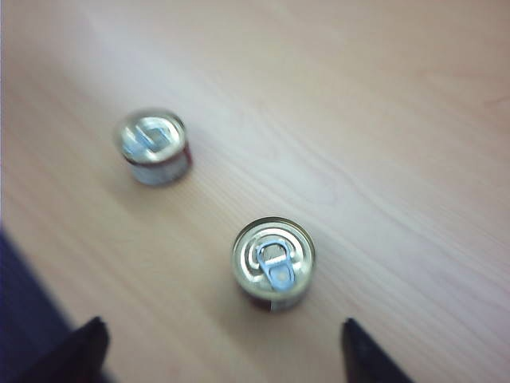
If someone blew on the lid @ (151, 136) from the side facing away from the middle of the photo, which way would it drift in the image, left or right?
right

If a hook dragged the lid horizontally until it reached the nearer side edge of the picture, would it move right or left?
left

